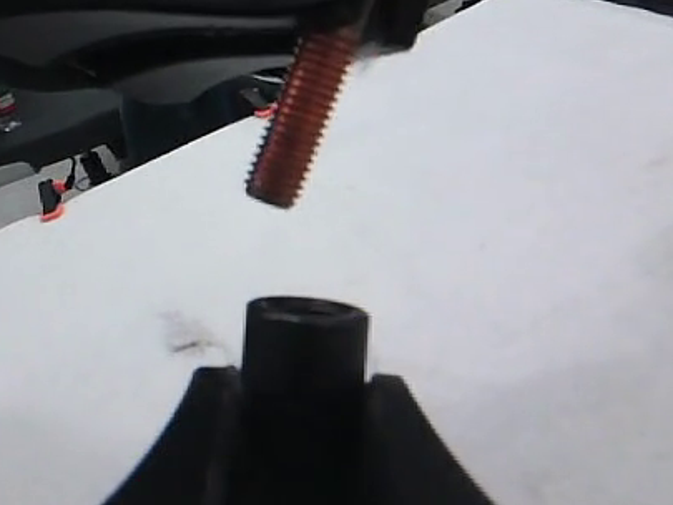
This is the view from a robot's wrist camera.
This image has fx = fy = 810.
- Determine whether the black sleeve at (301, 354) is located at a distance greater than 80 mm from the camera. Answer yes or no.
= Yes.
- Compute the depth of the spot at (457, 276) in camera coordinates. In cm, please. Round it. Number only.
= 43
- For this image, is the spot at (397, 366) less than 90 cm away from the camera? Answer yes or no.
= Yes.
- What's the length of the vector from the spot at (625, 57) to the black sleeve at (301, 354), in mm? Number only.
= 511
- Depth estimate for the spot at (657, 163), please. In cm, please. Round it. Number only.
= 45
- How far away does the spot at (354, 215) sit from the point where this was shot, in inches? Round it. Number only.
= 20
